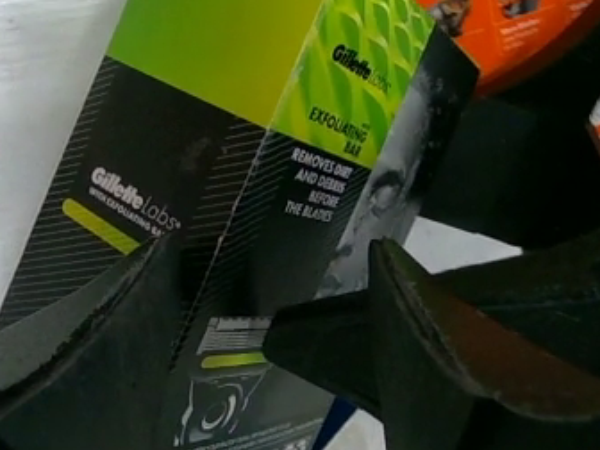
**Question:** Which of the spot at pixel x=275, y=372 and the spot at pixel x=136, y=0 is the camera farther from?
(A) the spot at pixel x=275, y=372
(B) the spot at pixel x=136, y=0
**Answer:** (A)

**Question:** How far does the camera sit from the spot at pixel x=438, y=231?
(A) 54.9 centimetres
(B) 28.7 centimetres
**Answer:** (B)

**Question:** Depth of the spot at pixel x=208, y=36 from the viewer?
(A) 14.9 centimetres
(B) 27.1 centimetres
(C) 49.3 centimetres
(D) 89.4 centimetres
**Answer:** (A)

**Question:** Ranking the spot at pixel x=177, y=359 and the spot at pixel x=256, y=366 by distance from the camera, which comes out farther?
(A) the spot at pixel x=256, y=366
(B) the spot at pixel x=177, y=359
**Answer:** (A)

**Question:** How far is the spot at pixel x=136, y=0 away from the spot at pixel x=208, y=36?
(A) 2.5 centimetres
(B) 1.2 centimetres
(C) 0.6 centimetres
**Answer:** (A)

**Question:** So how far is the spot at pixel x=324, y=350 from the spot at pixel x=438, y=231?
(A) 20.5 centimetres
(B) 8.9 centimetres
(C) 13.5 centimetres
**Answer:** (C)

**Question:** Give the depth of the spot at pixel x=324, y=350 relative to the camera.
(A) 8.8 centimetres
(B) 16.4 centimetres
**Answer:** (B)

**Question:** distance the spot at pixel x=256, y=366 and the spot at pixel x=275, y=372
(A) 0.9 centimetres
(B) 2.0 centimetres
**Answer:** (A)

